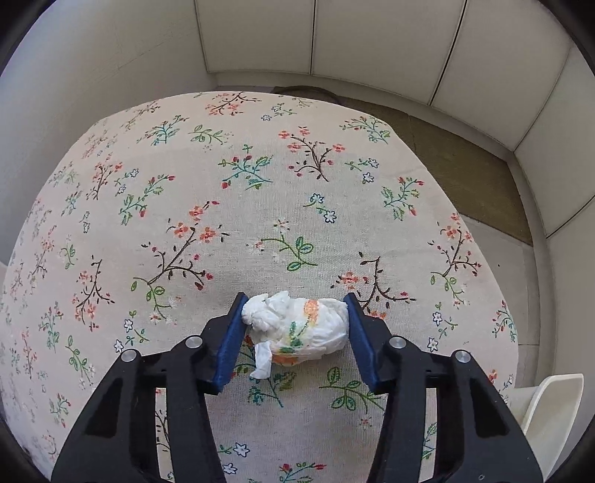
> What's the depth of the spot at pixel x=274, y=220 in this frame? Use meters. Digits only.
0.141
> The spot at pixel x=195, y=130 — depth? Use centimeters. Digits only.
17.3
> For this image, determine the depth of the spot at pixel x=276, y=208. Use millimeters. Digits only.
145
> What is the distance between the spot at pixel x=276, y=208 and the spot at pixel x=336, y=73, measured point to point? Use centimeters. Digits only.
68.0
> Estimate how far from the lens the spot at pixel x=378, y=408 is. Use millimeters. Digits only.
97
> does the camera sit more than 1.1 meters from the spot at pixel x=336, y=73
no
